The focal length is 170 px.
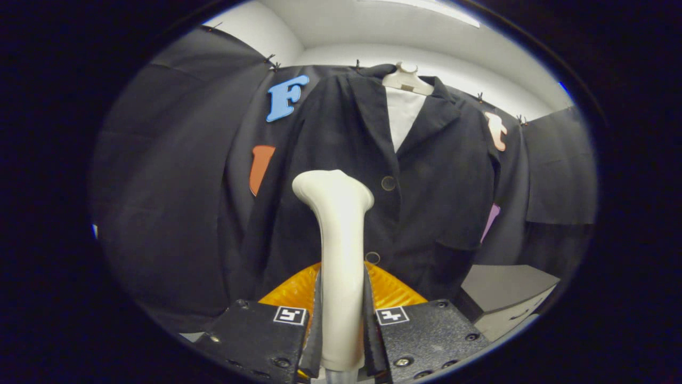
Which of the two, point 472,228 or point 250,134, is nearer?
point 472,228

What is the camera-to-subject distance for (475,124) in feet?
0.829

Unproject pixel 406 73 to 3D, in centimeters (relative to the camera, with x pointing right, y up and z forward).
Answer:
(14.8, 35.2, 30.0)

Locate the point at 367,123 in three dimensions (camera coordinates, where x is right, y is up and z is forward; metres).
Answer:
(0.034, 0.135, 0.248)

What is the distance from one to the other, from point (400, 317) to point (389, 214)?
182 millimetres

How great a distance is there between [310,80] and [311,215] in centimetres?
97.9

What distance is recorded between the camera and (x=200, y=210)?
621mm

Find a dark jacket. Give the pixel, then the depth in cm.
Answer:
(426, 181), 23.9 cm

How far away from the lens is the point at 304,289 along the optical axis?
0.096 meters

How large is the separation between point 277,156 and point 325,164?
0.091 m

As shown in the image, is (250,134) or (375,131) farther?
(250,134)

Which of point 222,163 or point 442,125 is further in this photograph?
point 222,163

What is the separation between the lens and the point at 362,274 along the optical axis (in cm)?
11.2

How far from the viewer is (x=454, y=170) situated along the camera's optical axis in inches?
9.38

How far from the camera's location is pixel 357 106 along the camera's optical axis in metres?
0.255

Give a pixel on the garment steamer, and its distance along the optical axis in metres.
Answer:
[338,234], 0.125 metres

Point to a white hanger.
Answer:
(407, 80)

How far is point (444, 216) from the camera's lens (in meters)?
0.230

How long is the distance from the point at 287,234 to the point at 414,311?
8.61 inches

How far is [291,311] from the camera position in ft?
0.212
